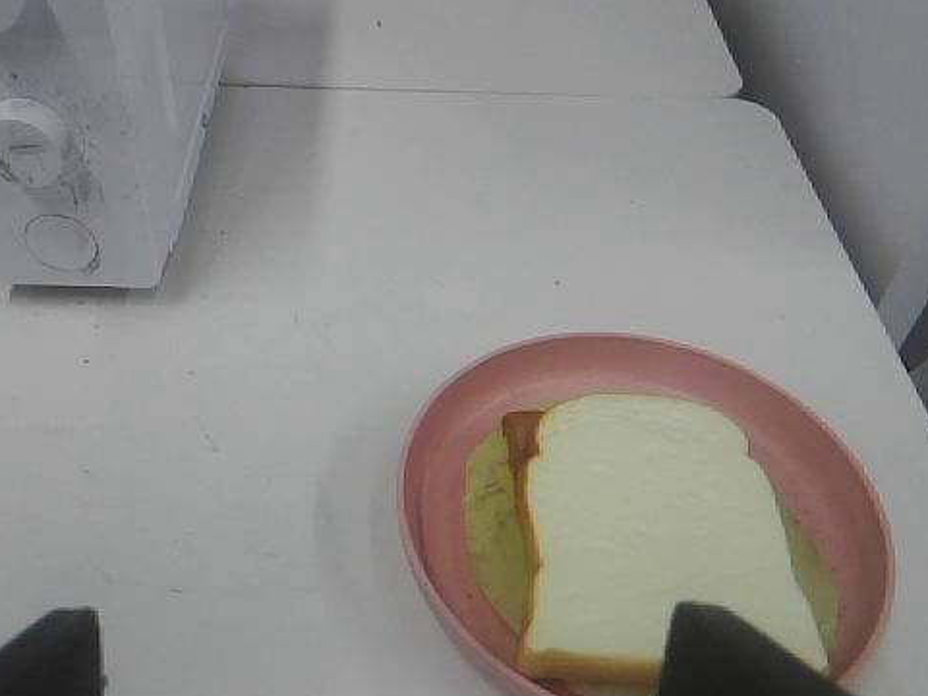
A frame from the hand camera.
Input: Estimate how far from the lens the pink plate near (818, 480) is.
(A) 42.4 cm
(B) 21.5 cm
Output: A
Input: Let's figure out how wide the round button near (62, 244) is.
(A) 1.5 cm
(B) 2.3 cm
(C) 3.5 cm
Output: C
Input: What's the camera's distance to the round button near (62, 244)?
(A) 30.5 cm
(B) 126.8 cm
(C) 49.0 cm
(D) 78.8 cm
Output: C
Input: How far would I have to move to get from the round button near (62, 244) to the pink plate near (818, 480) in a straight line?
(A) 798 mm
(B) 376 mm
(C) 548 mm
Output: B
